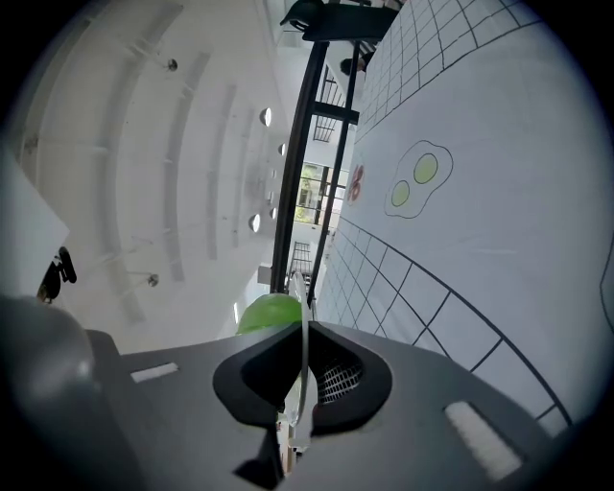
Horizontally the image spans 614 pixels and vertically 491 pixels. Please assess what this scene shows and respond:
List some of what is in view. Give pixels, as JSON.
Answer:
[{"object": "vegetable", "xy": [269, 311]}]

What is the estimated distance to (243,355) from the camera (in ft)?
0.188

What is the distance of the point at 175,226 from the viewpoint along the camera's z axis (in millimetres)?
2399

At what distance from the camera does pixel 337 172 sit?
0.638 metres

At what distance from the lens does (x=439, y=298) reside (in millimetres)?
130

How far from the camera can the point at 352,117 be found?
540mm

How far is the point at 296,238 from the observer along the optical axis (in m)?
6.436
